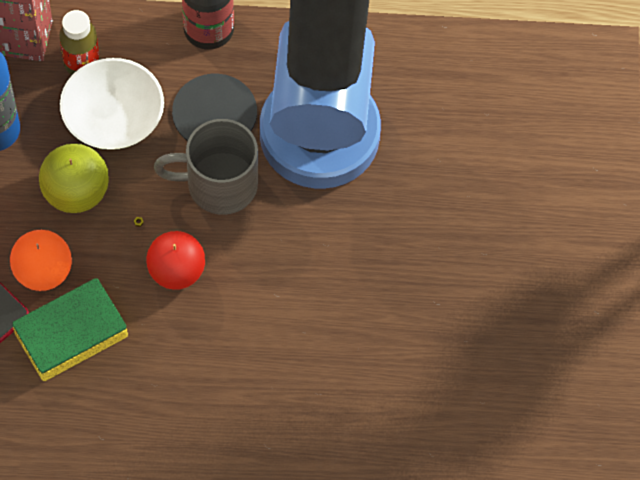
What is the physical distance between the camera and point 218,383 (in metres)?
2.32

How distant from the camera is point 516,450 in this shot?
230.1cm

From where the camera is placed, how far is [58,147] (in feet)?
7.81

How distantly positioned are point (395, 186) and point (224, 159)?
196mm

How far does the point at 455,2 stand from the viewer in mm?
3593

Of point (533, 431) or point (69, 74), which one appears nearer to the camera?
point (533, 431)

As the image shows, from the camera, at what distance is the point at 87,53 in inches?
95.88

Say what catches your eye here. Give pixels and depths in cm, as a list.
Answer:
- sponge [70,329]: 231.6 cm
- coaster [213,103]: 246.5 cm

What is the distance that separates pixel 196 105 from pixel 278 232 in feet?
0.61

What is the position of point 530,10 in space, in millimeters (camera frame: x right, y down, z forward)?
(352, -384, 3590)

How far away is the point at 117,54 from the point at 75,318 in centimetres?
34.8

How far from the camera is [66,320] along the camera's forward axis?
2.32 metres

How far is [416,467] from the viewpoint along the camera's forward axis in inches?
90.15

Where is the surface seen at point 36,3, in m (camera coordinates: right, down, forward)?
(-0.316, -0.264, 2.394)

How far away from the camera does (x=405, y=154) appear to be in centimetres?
244.8

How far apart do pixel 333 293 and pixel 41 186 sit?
0.34 metres

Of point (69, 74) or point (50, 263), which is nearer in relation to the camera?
point (50, 263)
